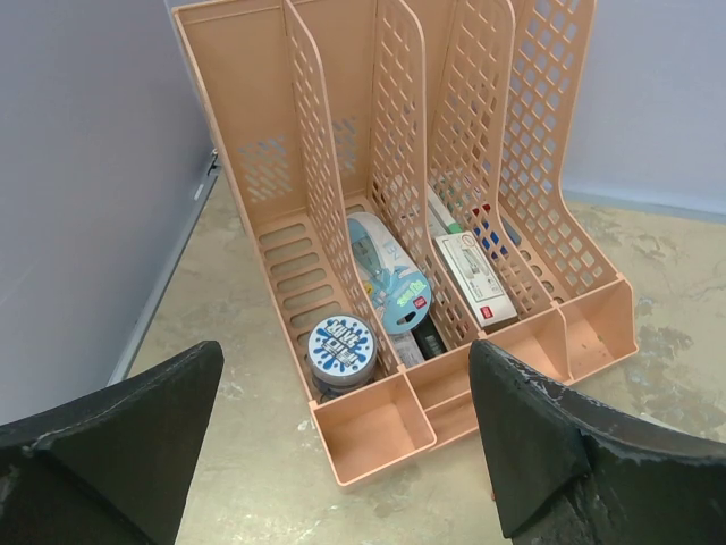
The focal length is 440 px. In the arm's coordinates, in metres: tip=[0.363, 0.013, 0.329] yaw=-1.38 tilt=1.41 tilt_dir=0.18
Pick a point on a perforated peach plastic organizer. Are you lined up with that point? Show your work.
Perforated peach plastic organizer: pixel (344, 105)
Spot straight below the gripper: (346, 484)
Gap right in the image ≈ -0.009 m
Gap up in the image ≈ 0.319 m
Image right, in the arm's axes = (cos(yaw), sin(yaw)) = (cos(-1.38), sin(-1.38)) = (0.190, -0.982)
Image up, in the arm's axes = (-sin(yaw), cos(yaw)) = (0.982, 0.190)
Move = gap right * image right + gap up * image up = -0.009 * (0.190, -0.982) + 0.319 * (0.982, 0.190) = (0.312, 0.069) m
Target = tip + move = (0.363, 0.013) + (0.312, 0.069) = (0.675, 0.082) m
Distance to move = sqrt(0.312^2 + 0.069^2) = 0.320 m
Lined up (within 0.02 m)? 0.320 >= 0.02, so no
